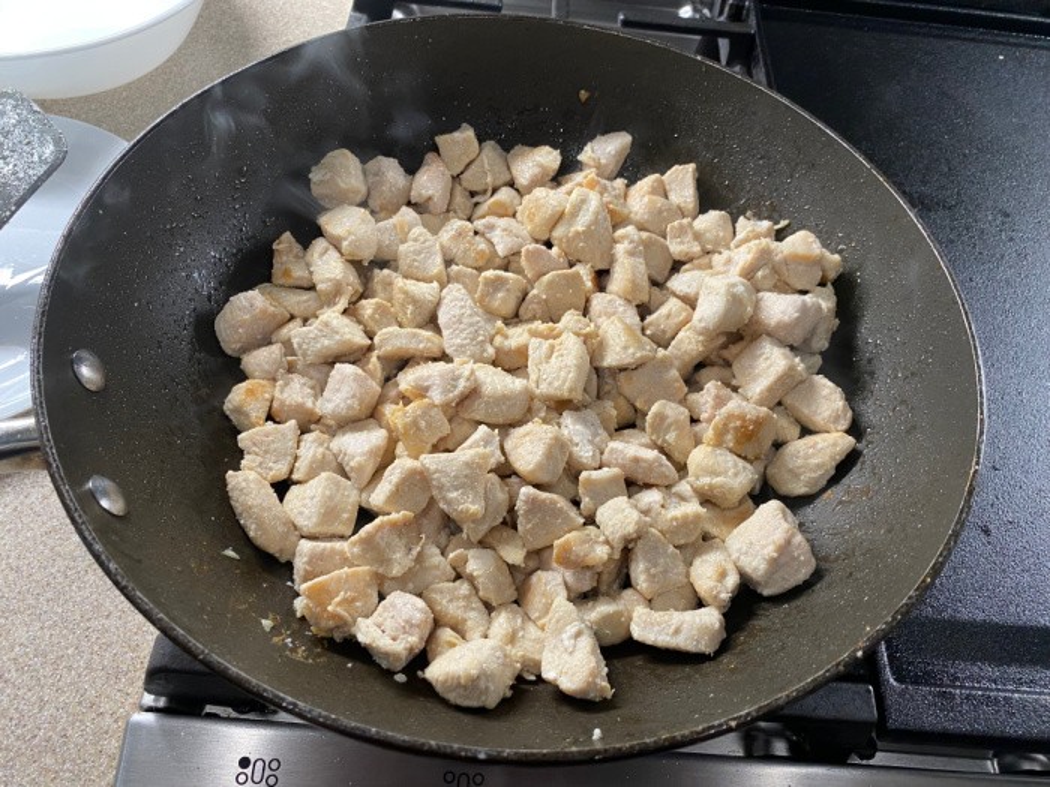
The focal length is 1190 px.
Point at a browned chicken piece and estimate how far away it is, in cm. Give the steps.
Position in the image: (261, 514)
Opposite edges: (233, 471), (291, 558)
Apparent size = sqrt((291 - 233)^2 + (558 - 471)^2) = 105 px
Physical size ≈ 3.6 cm
Depth = focal length * physical size / apparent size = 1190 * 3.6 / 105 = 40.8 cm
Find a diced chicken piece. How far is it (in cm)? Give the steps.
Position in the image: (573, 655)
Opposite edges: (554, 603), (594, 700)
Apparent size = sqrt((594 - 554)^2 + (700 - 603)^2) = 105 px
Physical size ≈ 3.3 cm
Depth = focal length * physical size / apparent size = 1190 * 3.3 / 105 = 37.4 cm
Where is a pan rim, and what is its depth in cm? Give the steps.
Position in the image: (467, 748)
Opposite edges: (47, 463), (969, 478)
Apparent size = sqrt((969 - 47)^2 + (478 - 463)^2) = 922 px
Physical size ≈ 25.9 cm
Depth = focal length * physical size / apparent size = 1190 * 25.9 / 922 = 33.4 cm
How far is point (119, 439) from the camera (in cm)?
39.1
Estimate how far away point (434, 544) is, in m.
0.420
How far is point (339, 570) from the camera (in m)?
0.397
